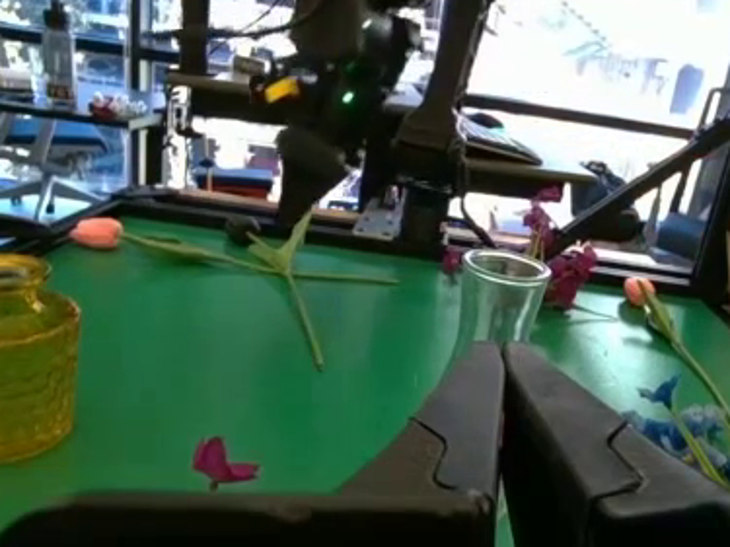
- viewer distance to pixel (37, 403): 0.35 m.
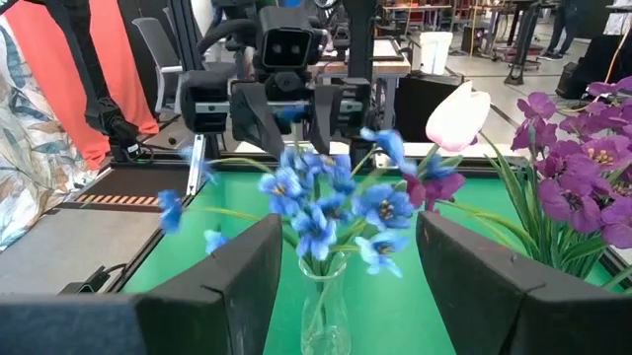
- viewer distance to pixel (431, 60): 4.38 m.
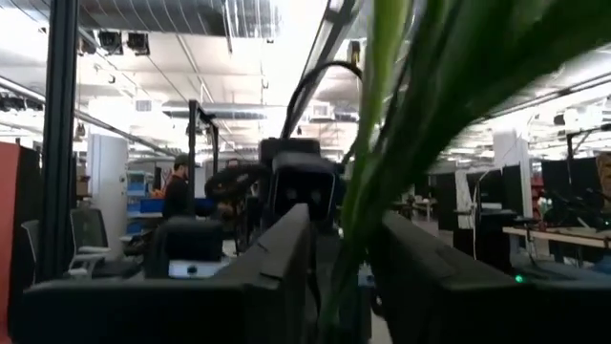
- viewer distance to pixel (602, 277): 2.57 m.
